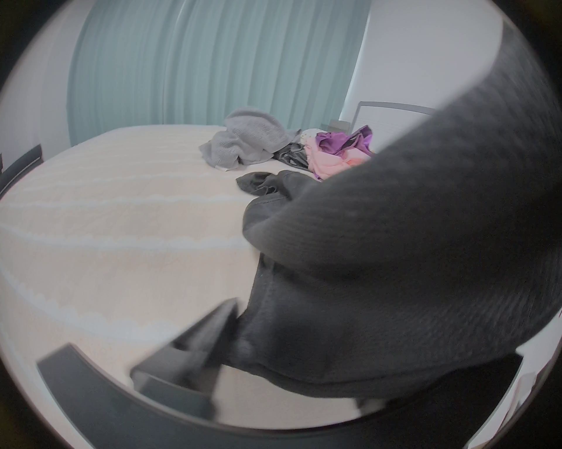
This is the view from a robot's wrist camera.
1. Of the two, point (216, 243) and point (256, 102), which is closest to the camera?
point (216, 243)
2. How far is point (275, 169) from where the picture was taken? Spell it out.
thirty-three centimetres
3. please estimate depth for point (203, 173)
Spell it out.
twenty-three centimetres
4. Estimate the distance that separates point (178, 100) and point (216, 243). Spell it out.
one hundred sixty-three centimetres
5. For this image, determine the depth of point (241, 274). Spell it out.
eleven centimetres
